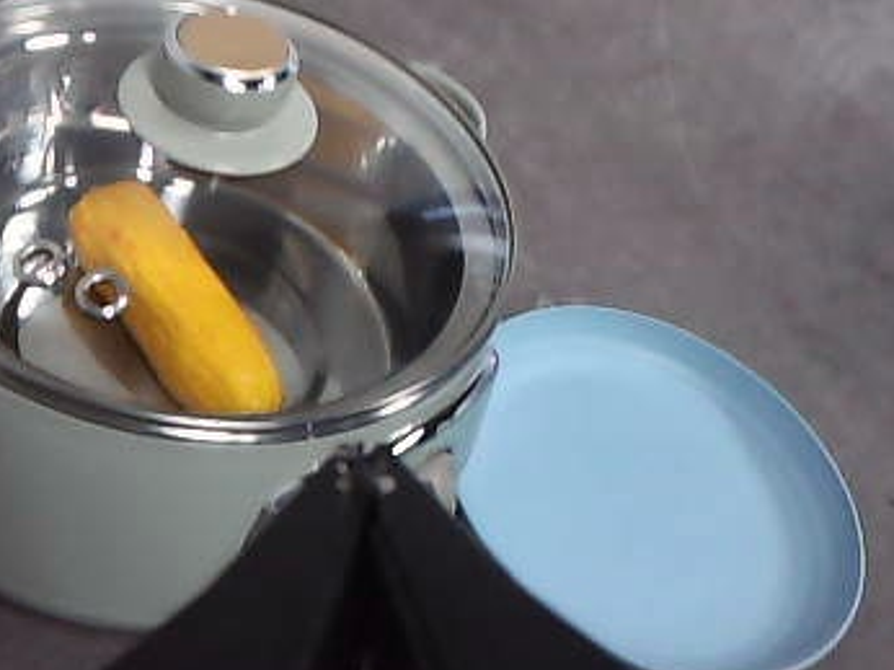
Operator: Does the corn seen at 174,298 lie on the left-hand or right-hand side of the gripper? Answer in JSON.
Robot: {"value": "left"}
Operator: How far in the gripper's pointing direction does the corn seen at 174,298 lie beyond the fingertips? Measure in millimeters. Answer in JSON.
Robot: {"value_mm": 296}
